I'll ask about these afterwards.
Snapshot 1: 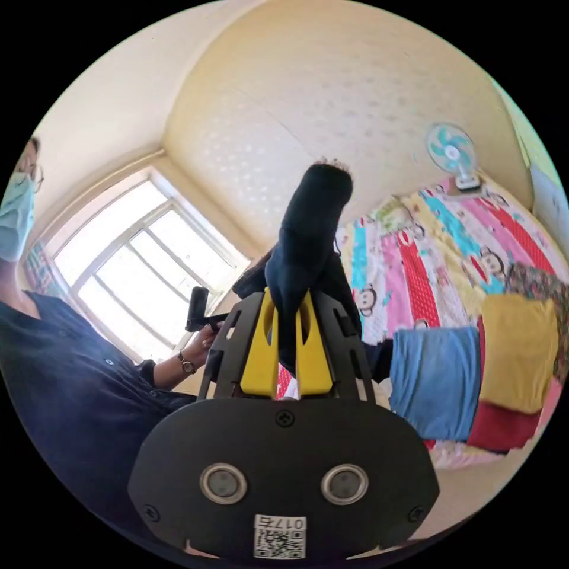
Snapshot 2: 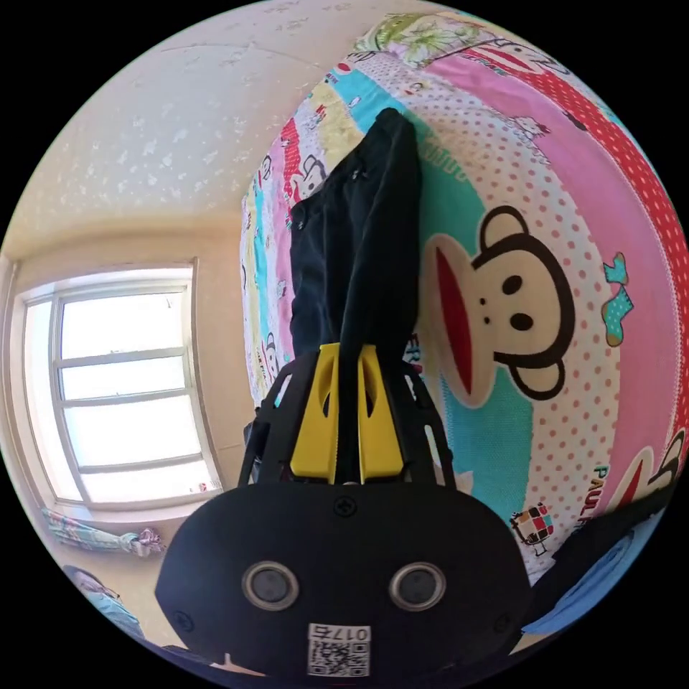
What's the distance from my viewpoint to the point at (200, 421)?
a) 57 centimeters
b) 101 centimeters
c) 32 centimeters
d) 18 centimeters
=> b) 101 centimeters
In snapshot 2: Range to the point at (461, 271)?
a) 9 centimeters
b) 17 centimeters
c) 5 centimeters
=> b) 17 centimeters
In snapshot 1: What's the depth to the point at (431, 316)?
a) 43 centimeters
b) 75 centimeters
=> a) 43 centimeters
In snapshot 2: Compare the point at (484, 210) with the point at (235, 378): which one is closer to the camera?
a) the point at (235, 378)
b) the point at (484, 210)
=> b) the point at (484, 210)
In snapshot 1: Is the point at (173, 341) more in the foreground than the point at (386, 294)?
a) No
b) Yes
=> a) No
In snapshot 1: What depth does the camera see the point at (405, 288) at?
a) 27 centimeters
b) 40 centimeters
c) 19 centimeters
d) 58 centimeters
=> d) 58 centimeters
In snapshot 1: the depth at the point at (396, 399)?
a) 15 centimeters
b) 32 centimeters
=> b) 32 centimeters
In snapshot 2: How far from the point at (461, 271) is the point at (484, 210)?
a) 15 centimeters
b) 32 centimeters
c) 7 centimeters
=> c) 7 centimeters
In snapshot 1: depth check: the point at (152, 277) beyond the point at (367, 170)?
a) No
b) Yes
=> b) Yes
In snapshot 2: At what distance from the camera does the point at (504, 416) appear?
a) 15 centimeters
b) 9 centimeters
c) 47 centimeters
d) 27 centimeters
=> a) 15 centimeters
